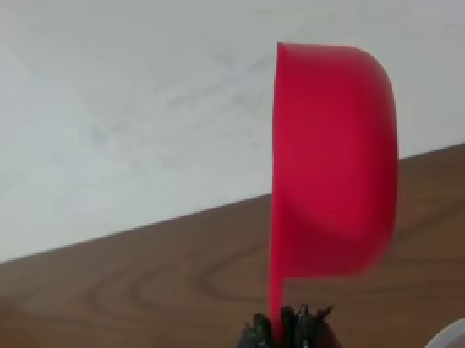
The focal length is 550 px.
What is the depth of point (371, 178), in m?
0.10
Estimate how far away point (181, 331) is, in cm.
52.8
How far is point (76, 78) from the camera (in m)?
0.56
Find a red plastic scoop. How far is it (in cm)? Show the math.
Pixel: (333, 110)
Edge pixels: (273, 188), (396, 191)
Size in the image = sqrt((396 - 273)^2 + (191 - 188)^2) = 123 px
Actual size ≈ 2.3 cm
Depth = focal length * actual size / size in the image = 550 * 2.3 / 123 = 10.3 cm
